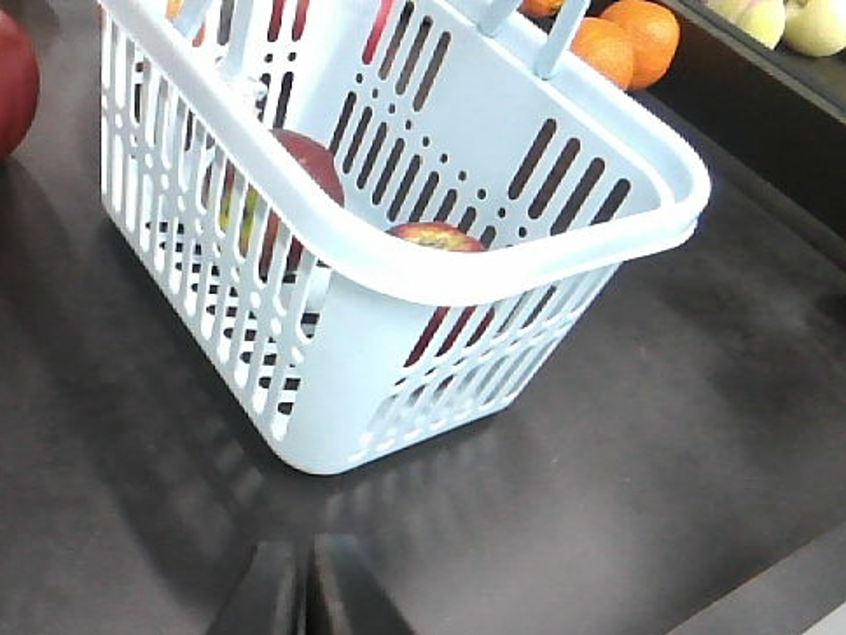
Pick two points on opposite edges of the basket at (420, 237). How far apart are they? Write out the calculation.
Actual size ≈ 26.3 cm
Opposite edges: (124, 237), (687, 237)
Size in the image = 687 − 124 = 563 px
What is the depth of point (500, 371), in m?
0.40
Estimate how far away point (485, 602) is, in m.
0.37
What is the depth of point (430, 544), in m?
0.39
